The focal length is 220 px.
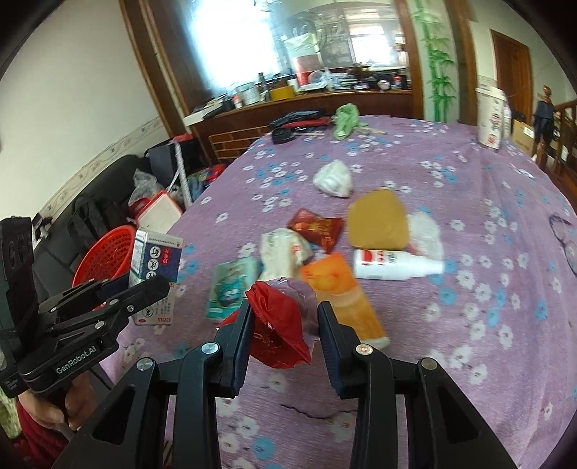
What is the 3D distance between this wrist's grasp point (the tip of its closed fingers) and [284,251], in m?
0.101

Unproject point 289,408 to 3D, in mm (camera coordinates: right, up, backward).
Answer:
(4, -135, -152)

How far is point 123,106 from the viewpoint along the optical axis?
3.359 feet

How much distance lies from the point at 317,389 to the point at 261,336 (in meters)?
0.101

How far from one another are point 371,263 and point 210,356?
0.176 m

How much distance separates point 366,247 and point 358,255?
0.047 feet

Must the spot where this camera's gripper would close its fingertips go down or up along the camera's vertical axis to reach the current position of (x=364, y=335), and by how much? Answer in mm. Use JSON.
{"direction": "down", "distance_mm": 34}

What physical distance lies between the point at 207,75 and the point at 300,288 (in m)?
1.511

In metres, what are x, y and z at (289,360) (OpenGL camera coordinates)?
(0.003, -0.058, -0.105)

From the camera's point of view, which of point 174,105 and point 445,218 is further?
point 174,105

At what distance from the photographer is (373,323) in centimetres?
16.7

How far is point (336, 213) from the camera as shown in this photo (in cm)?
31.1

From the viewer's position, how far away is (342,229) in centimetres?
28.2

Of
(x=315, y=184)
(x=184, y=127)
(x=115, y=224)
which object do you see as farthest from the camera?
(x=184, y=127)

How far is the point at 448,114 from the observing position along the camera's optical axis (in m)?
0.660

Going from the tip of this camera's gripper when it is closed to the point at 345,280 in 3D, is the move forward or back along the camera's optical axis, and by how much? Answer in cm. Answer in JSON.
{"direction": "forward", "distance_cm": 7.2}

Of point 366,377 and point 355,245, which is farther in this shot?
point 355,245

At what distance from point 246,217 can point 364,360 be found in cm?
31.7

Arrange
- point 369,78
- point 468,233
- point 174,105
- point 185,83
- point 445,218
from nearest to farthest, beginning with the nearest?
point 468,233 → point 445,218 → point 369,78 → point 185,83 → point 174,105

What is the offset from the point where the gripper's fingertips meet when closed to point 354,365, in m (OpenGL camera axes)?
(0.025, -0.007, 0.057)

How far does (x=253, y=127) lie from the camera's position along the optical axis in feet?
3.150

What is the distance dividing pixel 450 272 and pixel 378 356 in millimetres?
195

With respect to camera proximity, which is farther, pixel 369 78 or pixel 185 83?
pixel 185 83

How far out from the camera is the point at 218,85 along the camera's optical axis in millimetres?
1044

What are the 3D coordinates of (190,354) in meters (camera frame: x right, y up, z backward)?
(-0.035, -0.040, -0.071)

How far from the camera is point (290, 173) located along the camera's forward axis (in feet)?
1.417

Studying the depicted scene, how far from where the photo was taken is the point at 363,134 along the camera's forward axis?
518 mm
